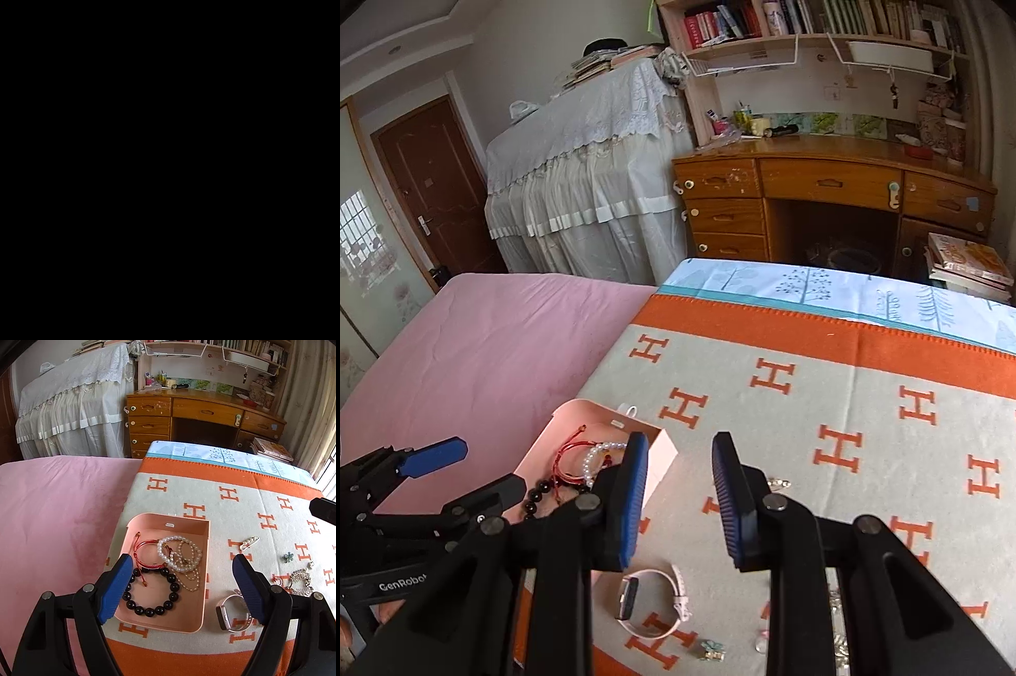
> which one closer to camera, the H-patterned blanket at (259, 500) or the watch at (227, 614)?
the watch
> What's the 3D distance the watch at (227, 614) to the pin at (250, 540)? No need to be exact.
~0.15m
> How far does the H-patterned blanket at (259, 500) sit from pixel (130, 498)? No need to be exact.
~0.32m
